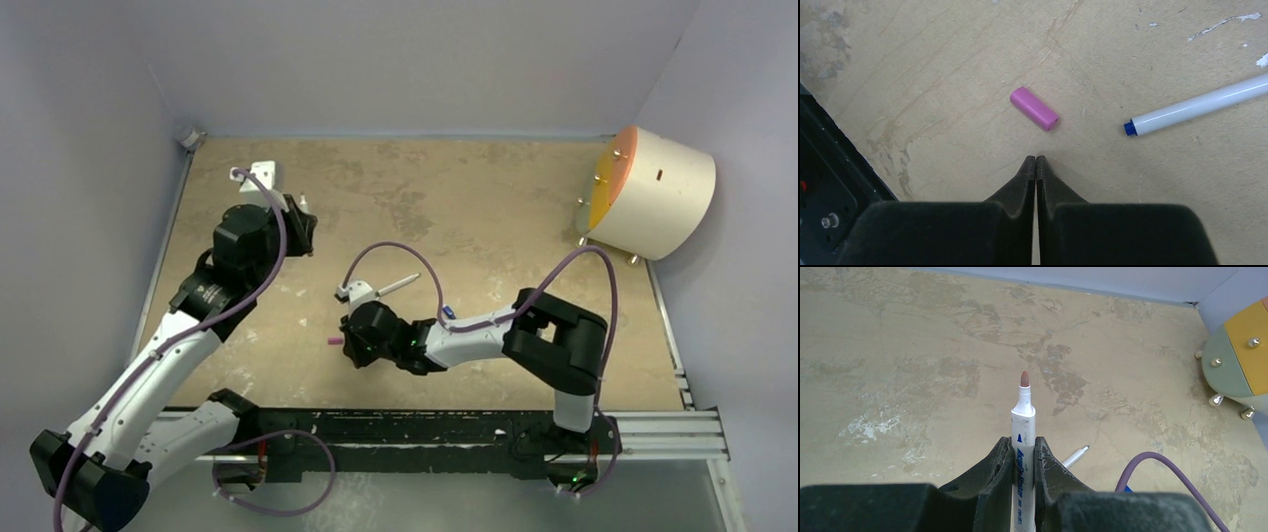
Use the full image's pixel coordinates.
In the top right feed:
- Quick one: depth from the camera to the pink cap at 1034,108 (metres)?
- It's roughly 0.144 metres from the lens.
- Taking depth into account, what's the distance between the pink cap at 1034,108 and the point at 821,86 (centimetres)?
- My estimate is 21.3 centimetres.
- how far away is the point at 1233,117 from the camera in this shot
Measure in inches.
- Depth: 4.6 inches.
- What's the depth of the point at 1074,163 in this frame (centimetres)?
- The camera is 14.5 centimetres from the point at 1074,163.
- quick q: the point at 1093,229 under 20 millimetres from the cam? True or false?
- false
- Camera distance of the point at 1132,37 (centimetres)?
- 12.9 centimetres, roughly.
